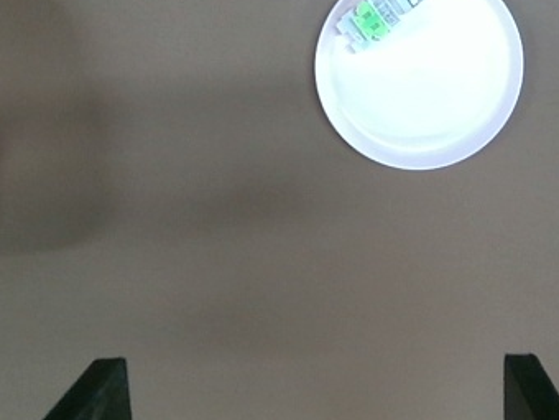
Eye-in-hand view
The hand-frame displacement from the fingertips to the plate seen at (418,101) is 6.9 centimetres to the right, 4.2 centimetres up and 42.4 centimetres forward.
